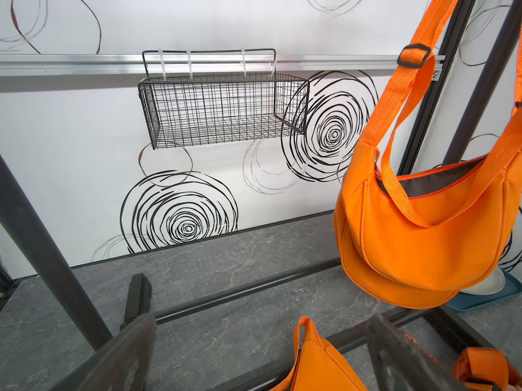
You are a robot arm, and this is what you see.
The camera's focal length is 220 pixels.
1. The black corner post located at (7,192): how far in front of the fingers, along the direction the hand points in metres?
Along where the gripper points, the separation between its tips and the black corner post located at (7,192) is 0.095 meters.
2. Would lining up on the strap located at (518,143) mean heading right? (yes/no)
Yes.
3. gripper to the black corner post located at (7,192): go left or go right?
To bring the tool in line with the black corner post located at (7,192), nudge it left.
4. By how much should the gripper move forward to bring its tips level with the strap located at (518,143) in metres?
The forward distance from the fingertips along the tool axis to the strap located at (518,143) is 0.188 meters.
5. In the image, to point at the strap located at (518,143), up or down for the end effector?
In the wrist camera image, pointing straight at the strap located at (518,143) requires the gripper to move up.
